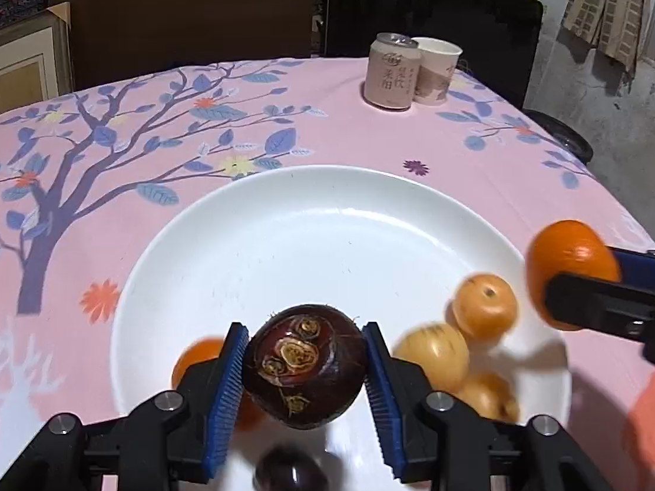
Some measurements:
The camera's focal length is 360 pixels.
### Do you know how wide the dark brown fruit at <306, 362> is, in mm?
39 mm

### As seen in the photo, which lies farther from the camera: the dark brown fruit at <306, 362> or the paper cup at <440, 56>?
the paper cup

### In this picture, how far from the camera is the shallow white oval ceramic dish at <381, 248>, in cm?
25.3 cm

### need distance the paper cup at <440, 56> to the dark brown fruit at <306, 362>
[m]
0.442 m

